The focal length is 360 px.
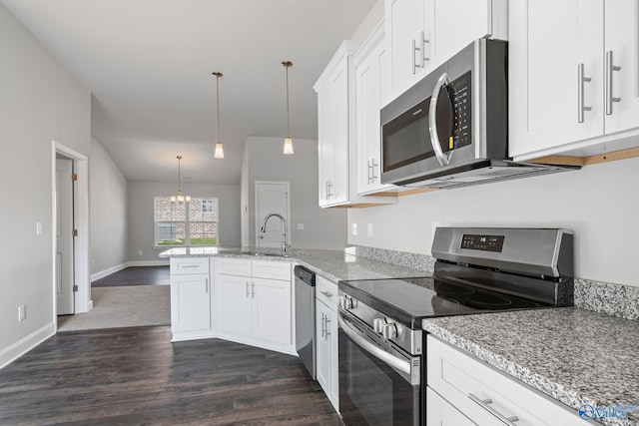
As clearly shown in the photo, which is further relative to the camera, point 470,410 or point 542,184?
point 542,184

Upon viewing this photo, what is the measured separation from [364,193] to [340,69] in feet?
3.34

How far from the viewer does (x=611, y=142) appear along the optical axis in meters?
0.91

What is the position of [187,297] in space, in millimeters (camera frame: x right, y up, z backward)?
(-1308, -839, -3529)

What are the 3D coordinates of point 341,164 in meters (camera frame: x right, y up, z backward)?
(0.17, 0.37, -2.73)

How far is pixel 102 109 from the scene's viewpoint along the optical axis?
5715 mm

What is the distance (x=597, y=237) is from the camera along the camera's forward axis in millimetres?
1177

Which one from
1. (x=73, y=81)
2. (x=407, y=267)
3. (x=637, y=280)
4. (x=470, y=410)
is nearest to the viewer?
(x=470, y=410)

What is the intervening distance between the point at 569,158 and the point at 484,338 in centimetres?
69

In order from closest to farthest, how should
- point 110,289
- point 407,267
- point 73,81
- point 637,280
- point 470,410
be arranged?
point 470,410
point 637,280
point 407,267
point 73,81
point 110,289

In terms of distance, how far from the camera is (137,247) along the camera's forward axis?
10.0m

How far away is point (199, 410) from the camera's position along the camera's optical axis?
2209mm

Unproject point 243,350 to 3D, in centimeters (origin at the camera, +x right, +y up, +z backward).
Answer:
(-69, -125, -324)

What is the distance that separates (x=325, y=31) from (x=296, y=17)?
1.19 feet

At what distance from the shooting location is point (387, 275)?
2021 mm

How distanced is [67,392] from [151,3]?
118 inches

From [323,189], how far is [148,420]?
2051 millimetres

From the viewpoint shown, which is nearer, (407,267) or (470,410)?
(470,410)

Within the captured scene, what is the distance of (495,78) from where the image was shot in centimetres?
117

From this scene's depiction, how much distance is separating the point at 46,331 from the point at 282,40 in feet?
12.4

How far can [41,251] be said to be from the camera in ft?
11.8

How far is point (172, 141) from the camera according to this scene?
24.8ft

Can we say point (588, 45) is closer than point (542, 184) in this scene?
Yes
